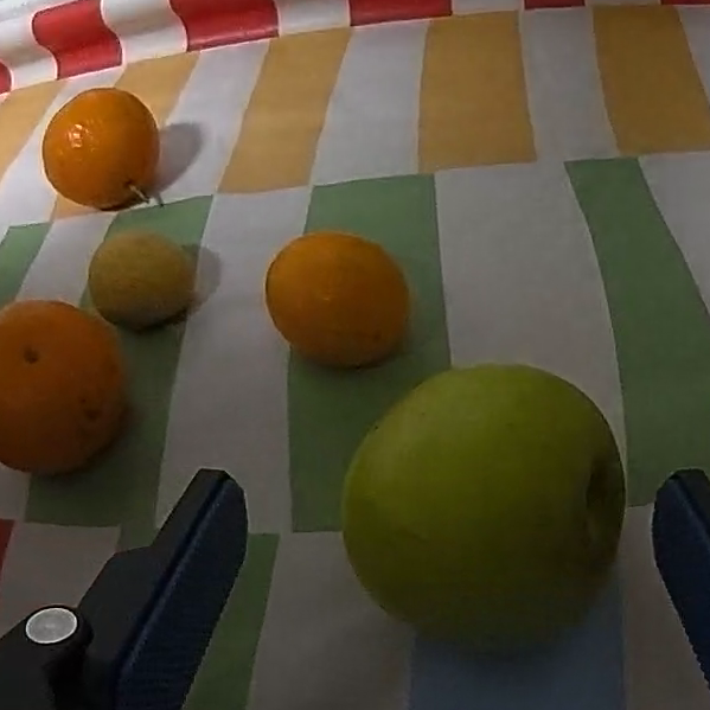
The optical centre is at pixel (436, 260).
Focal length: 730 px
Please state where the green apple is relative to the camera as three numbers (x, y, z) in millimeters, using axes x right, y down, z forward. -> (5, 33, 101)
